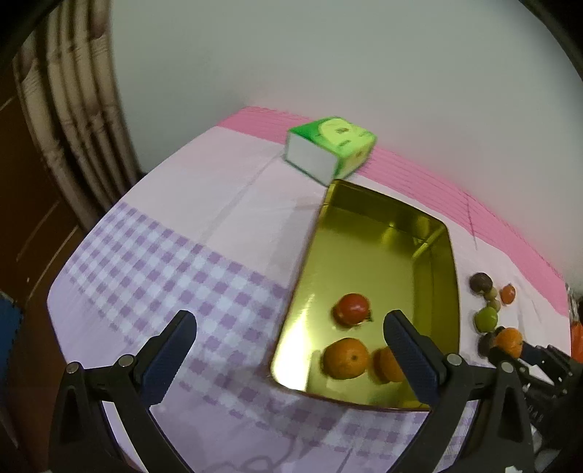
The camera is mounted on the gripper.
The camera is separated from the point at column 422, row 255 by 277 millimetres.
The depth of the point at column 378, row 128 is 412 millimetres.
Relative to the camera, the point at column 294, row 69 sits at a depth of 377 millimetres.
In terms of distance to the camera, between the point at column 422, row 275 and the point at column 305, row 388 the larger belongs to the point at column 422, row 275.
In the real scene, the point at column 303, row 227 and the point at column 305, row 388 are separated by 183 millimetres, point to point.
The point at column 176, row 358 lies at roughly 80 millimetres from the camera.
